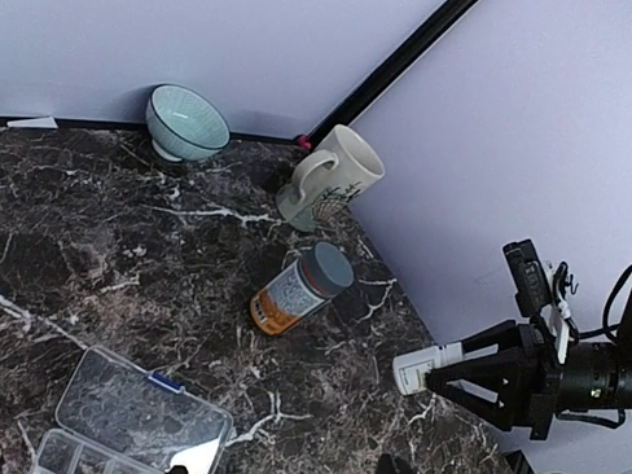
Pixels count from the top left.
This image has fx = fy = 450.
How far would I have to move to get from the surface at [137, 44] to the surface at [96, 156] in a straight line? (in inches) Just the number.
5.2
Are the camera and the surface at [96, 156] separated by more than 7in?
yes
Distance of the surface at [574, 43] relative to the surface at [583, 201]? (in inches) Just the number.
10.4
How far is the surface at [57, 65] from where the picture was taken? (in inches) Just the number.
15.2
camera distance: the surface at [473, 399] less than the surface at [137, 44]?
yes
